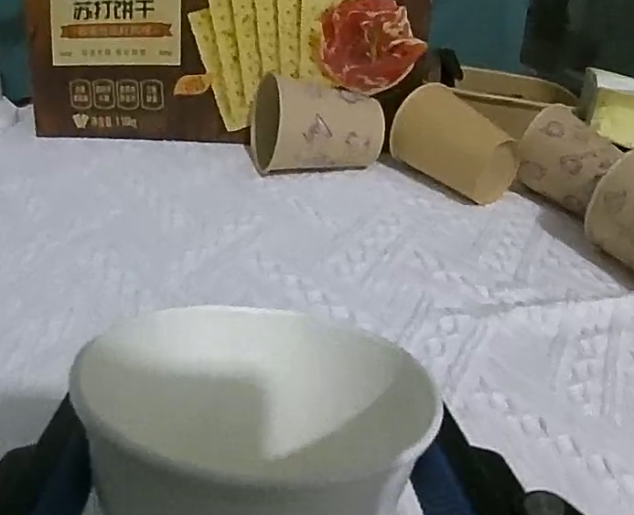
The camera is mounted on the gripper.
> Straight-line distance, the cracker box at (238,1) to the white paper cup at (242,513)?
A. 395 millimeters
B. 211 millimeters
A.
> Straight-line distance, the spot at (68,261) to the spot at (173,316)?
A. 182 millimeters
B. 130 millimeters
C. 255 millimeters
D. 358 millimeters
A.
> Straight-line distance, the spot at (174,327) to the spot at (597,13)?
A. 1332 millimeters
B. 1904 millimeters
A.
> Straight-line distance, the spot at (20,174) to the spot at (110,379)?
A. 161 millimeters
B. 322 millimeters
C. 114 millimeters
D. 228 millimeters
B.
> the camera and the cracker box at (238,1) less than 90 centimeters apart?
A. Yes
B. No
A.
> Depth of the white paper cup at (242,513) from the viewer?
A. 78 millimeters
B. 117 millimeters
A.
